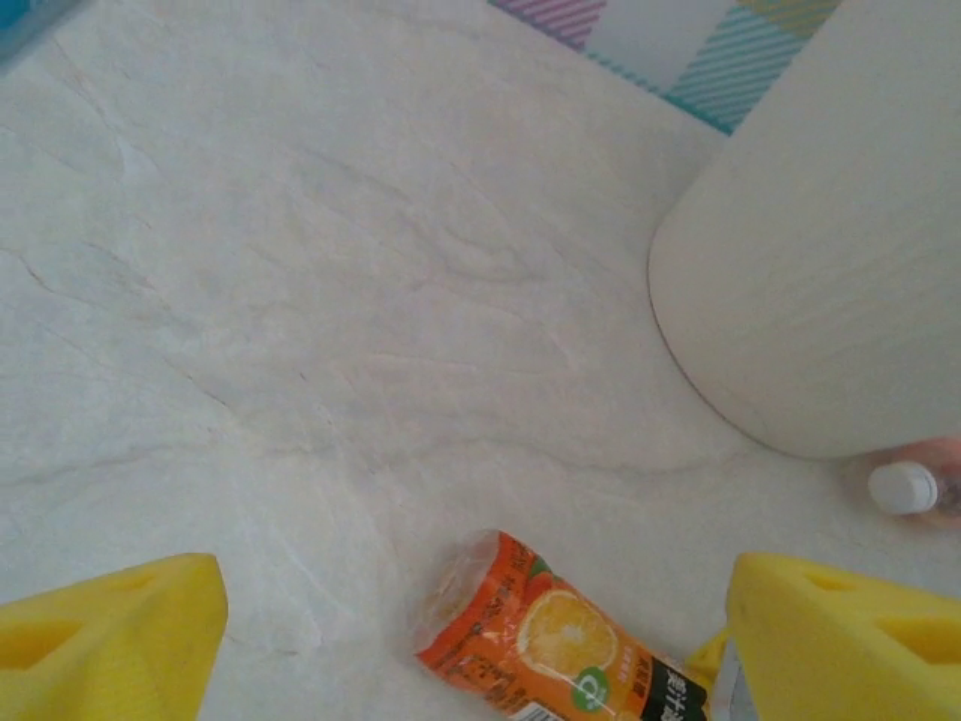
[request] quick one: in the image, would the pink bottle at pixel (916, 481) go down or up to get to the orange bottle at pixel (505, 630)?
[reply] down
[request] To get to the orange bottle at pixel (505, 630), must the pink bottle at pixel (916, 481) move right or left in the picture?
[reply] left
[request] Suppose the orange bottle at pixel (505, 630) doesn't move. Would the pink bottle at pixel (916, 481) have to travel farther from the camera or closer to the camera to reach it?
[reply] closer
